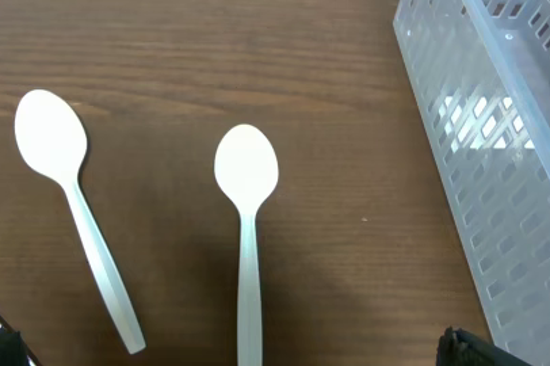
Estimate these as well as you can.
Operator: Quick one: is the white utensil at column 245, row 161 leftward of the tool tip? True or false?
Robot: False.
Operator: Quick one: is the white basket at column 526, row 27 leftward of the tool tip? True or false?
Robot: False.
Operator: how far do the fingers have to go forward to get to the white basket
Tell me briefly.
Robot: Around 292mm forward.
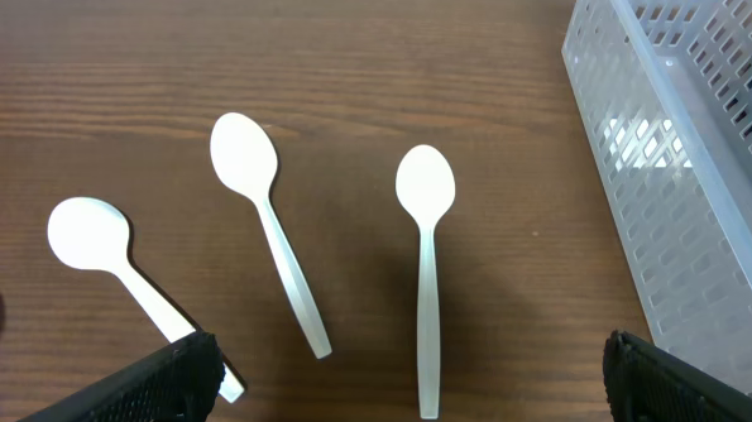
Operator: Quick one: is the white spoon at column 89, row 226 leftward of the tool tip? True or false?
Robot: True.
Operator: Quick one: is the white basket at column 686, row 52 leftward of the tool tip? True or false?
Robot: False.
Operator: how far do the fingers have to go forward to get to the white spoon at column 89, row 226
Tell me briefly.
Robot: Around 135mm forward.
